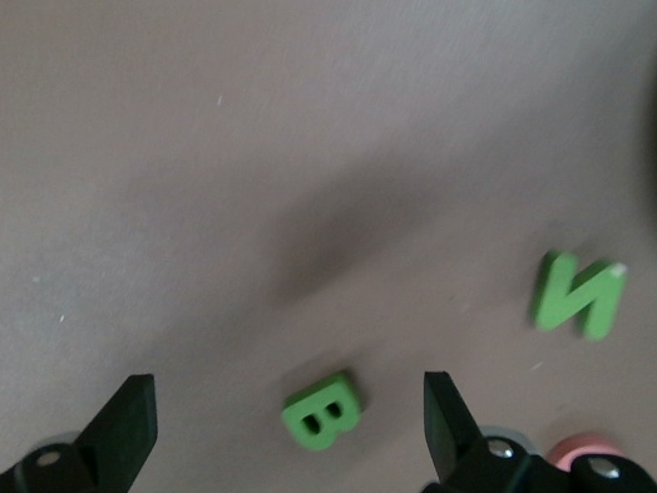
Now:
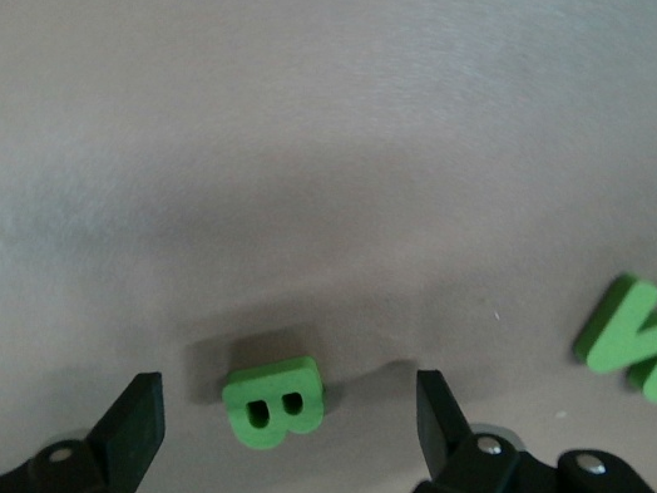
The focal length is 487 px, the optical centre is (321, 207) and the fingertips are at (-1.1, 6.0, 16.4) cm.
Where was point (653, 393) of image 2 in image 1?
[596, 331]
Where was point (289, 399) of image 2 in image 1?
[331, 408]
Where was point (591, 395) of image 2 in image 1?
[552, 346]
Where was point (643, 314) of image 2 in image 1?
[568, 279]
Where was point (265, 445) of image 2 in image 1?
[323, 446]
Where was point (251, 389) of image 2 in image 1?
[302, 408]
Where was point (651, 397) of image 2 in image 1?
[595, 334]
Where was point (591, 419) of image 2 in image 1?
[557, 364]
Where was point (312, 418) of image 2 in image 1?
[351, 418]
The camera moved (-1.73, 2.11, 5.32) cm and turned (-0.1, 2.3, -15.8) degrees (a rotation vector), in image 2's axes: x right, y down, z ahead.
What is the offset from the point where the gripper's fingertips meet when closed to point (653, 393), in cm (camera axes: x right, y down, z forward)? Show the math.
In image 1: (596, 331)
Lens distortion: small
With the camera's turn undone = (596, 331) rotated by (0.1, -2.3, 15.8) degrees = (528, 394)
Disparity in x = 528 − 653 = -125 px
Pixels from centre = 528 − 321 = 207 px
Depth = (focal length × move right − pixels from centre × move ahead) / disparity = (487 × (-1.73) − 207 × 5.32) / (-125) = (-842.51 − 1101.24) / (-125) = -1943.75 / (-125) = 15.6 cm
Right of the camera ≈ 10.8 cm
Down from the camera ≈ 6.0 cm
From the fingertips = (right, down, depth) − fingertips = (10.8, 6.0, 15.6) − (-1.1, 6.0, 16.4) = (11.9, 0.0, -0.8) cm
Is that point where the fingertips would close? no
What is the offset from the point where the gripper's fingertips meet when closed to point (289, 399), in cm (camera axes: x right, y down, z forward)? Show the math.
In image 1: (331, 408)
Lens distortion: small
With the camera's turn undone = (331, 408) rotated by (0.1, -2.3, 15.8) degrees = (257, 400)
Disparity in x = 257 − 289 = -32 px
Pixels from centre = 257 − 321 = -64 px
Depth = (focal length × move right − pixels from centre × move ahead) / disparity = (487 × (-1.73) − (-64) × 5.32) / (-32) = (-842.51 − (-340.48)) / (-32) = -502.03 / (-32) = 15.7 cm
Right of the camera = (x − centre x) × depth / focal length = (289 − 321) × 15.7 / 487 = -1.0 cm
Down from the camera = (y − centre y) × depth / focal length = (399 − 207) × 15.7 / 487 = 6.2 cm
From the fingertips = (right, down, depth) − fingertips = (-1.0, 6.2, 15.7) − (-1.1, 6.0, 16.4) = (0.1, 0.2, -0.7) cm
Is that point where the fingertips would close? yes
